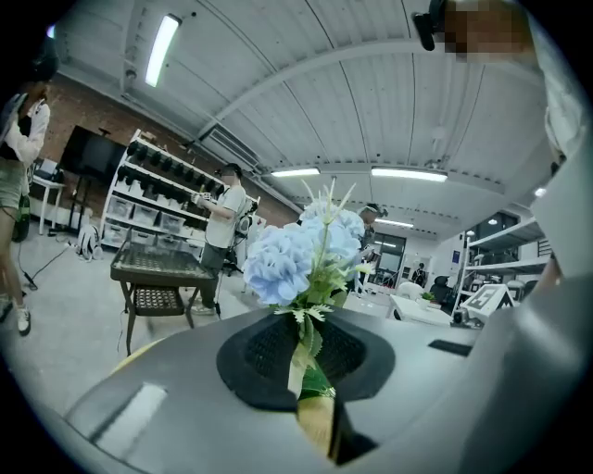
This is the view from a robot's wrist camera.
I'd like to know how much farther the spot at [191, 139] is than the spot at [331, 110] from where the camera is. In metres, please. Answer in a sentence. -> My estimate is 0.76 meters.
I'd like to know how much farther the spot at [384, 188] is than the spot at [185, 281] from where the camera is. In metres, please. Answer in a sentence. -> My estimate is 2.22 meters.
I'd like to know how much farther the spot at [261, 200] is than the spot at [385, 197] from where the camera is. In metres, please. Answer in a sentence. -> My estimate is 1.08 meters.
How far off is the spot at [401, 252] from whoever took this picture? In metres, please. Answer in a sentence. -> That's 4.39 meters.
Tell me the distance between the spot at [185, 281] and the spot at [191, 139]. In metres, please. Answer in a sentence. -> The distance is about 3.32 meters.
